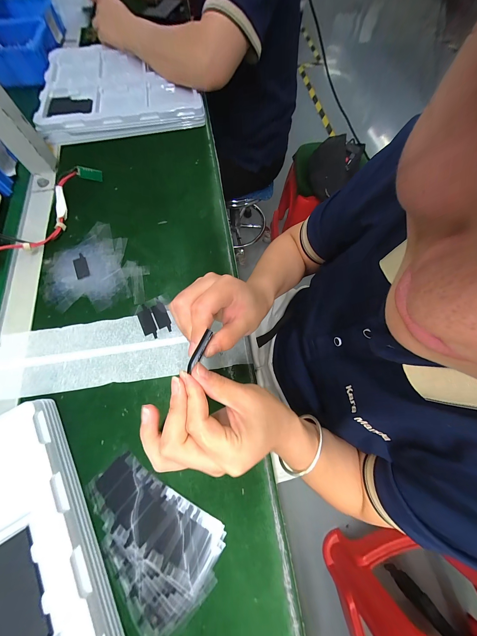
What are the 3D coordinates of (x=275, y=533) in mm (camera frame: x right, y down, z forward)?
(39, 224, 230)

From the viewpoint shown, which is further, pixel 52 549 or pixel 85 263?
pixel 85 263

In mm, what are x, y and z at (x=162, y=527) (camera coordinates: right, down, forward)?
(-80, 219, 233)

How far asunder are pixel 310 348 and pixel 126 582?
325 millimetres

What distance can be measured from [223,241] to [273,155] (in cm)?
55.5

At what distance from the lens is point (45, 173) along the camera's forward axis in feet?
1.321

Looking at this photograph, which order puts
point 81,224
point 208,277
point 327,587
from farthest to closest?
point 327,587
point 81,224
point 208,277

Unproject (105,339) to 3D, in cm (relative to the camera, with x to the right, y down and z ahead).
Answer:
(-18.3, 3.0, 30.7)

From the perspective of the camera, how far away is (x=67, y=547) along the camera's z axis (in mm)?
210

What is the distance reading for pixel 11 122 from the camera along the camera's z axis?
0.331 meters

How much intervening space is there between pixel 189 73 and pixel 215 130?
134 mm

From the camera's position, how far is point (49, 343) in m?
0.305

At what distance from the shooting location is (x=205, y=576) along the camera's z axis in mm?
219

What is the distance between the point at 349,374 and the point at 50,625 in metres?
0.361

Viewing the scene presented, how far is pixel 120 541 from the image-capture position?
9.02 inches

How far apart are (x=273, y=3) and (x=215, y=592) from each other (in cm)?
87.5

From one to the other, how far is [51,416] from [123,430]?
8.2 cm

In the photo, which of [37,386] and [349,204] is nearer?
[349,204]

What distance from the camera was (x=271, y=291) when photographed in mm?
269

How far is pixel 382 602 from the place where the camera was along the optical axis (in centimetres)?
55.5

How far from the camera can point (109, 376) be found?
0.950ft

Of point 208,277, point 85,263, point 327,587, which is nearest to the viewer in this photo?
point 208,277

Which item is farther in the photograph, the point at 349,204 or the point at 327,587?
the point at 327,587
